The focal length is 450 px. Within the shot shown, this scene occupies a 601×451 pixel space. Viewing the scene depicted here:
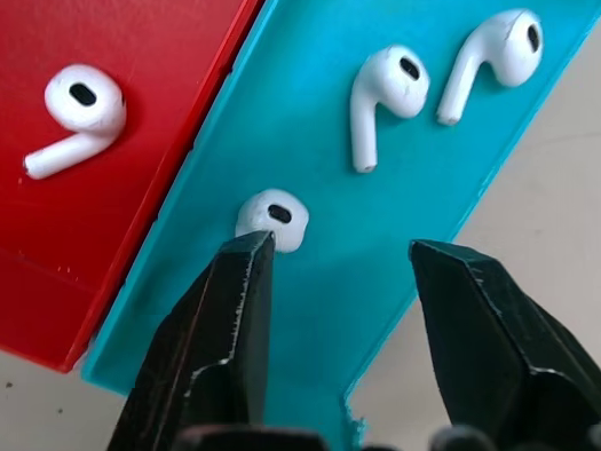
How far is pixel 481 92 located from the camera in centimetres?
12.0

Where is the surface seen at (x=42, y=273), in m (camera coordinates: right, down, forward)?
(-0.069, 0.013, 0.122)

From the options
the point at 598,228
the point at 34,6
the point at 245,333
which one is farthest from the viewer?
the point at 598,228

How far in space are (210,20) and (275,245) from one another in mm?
57

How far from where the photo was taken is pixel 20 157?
0.375 feet

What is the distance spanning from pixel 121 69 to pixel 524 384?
0.108 metres

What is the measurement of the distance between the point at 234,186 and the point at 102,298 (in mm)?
42

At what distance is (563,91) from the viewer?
0.117 meters

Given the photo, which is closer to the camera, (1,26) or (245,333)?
(245,333)

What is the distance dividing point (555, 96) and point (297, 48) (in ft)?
0.229

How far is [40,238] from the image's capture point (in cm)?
12.0

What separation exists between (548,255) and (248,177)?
90 millimetres

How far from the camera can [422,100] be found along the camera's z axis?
0.113 m

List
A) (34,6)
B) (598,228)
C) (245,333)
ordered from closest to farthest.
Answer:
1. (245,333)
2. (34,6)
3. (598,228)

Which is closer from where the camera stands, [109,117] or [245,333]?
[245,333]

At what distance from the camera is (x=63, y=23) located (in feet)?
0.351

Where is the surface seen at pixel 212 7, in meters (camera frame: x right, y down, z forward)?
(-0.021, -0.052, 0.108)

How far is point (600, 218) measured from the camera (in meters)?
0.128

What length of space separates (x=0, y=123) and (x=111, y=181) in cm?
2.9

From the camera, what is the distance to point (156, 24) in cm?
10.8

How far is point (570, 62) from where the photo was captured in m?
0.115

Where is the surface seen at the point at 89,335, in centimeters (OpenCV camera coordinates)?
(-4.9, 2.6, 10.7)

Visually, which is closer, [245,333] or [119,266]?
[245,333]
